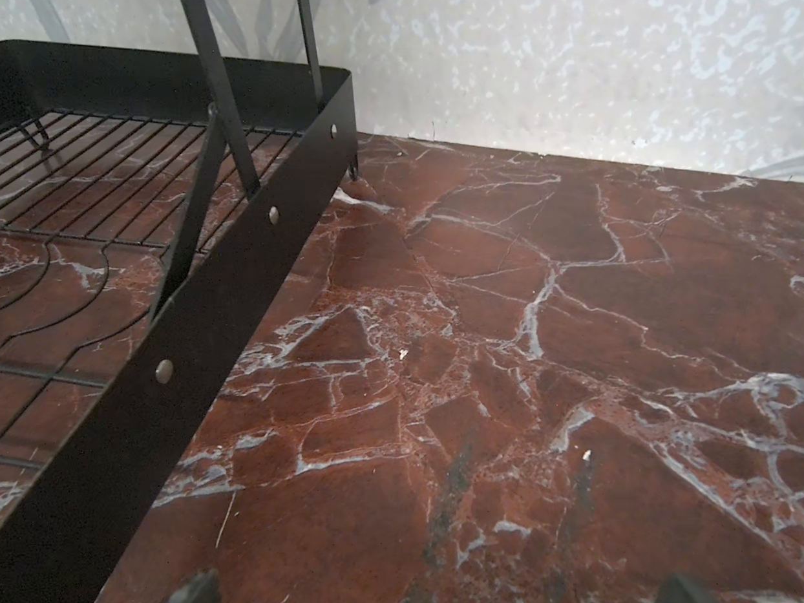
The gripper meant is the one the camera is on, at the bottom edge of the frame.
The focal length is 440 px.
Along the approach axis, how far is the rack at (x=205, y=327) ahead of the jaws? 3.9 inches in the pointing direction.
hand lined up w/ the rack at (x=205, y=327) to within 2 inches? No
